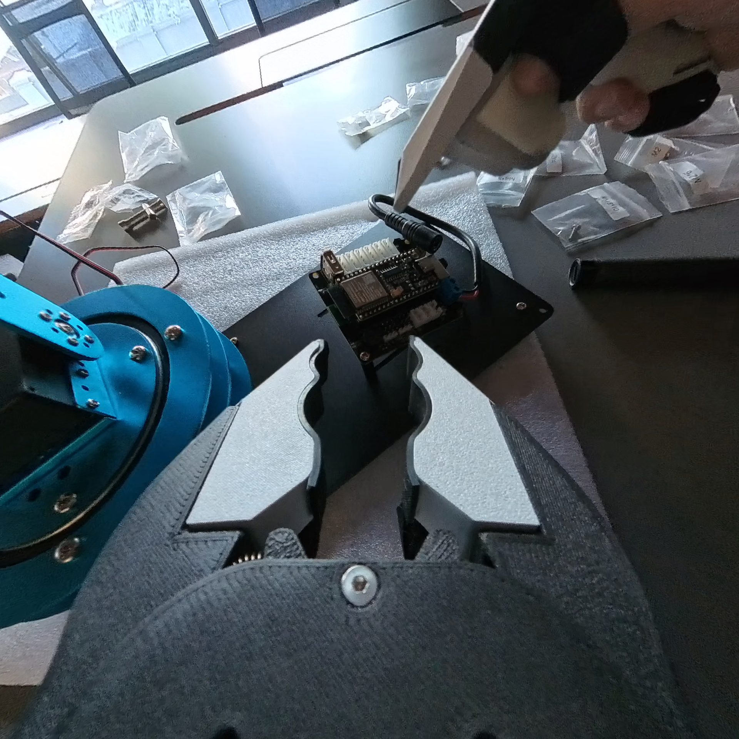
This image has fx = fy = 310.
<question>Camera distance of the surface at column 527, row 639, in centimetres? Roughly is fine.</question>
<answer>4 cm</answer>
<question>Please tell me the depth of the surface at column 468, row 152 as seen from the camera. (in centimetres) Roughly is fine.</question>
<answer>19 cm</answer>
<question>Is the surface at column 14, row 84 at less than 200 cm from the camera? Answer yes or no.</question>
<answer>No</answer>
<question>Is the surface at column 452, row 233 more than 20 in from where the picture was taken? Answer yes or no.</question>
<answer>No</answer>
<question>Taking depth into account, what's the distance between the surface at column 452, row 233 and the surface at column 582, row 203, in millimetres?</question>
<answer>89 mm</answer>
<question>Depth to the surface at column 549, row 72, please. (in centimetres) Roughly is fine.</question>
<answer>12 cm</answer>
